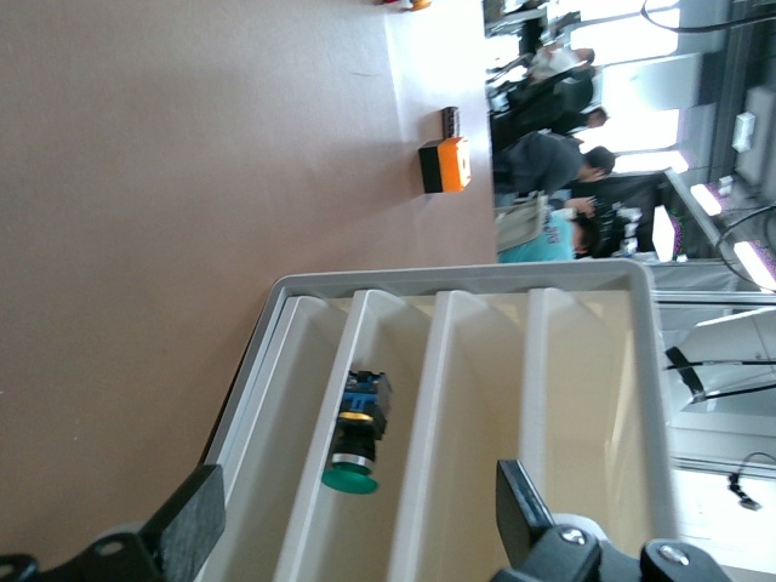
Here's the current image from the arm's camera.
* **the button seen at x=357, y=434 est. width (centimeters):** 3.3
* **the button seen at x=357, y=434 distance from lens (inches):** 12.4
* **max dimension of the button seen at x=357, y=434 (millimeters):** 80
